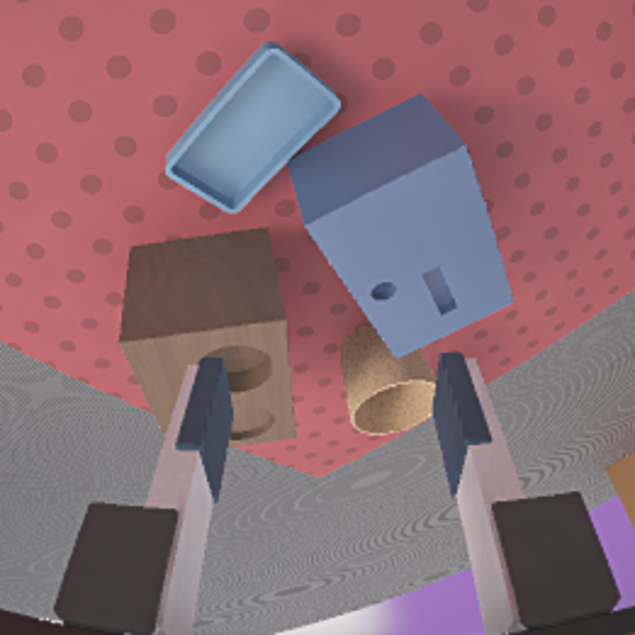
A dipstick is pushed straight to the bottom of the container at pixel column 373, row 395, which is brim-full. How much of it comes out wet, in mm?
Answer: 39
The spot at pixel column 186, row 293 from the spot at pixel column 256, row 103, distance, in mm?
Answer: 83
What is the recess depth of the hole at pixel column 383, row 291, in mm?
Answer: 5
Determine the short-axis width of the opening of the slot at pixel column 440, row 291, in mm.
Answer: 9
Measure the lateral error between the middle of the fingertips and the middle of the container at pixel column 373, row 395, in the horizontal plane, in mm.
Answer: 153
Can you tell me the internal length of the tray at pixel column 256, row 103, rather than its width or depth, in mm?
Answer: 64
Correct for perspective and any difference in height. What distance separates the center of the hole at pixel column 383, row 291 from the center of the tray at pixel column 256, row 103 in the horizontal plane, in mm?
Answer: 75
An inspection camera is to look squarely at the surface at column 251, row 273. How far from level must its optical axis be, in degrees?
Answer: 0
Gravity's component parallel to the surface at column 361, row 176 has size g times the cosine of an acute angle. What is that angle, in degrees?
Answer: 0
